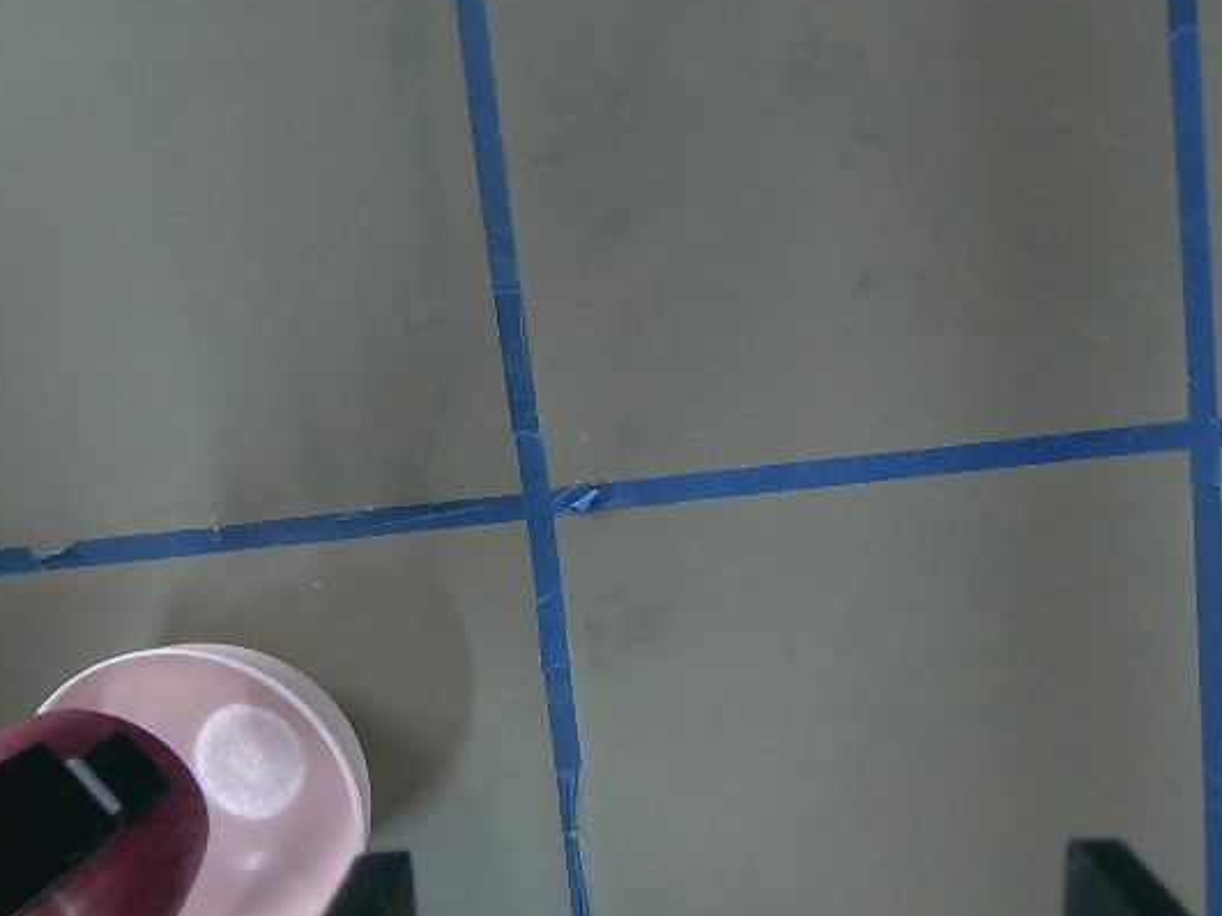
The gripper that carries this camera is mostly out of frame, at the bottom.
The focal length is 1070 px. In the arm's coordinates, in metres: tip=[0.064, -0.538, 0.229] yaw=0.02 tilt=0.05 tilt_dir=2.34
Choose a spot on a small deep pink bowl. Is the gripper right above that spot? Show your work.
Small deep pink bowl: pixel (272, 753)
Where the gripper would land: (712, 602)
Error right in the image ≈ -0.165 m
Error up in the image ≈ -0.055 m
Image right, in the arm's axes = (cos(yaw), sin(yaw)) = (cos(0.02), sin(0.02)) = (1.000, 0.020)
Image up, in the arm's axes = (-sin(yaw), cos(yaw)) = (-0.020, 1.000)
Move = error right × image right + error up × image up = -0.165 × (1.000, 0.020) + (-0.055) × (-0.020, 1.000) = (-0.164, -0.058) m
Goal = tip + move = (0.064, -0.538) + (-0.164, -0.058) = (-0.100, -0.596) m
Length of the move = √((-0.164)² + (-0.058)²) = 0.174 m
Lined up (within 0.02 m)? 0.174 ≥ 0.02, so no
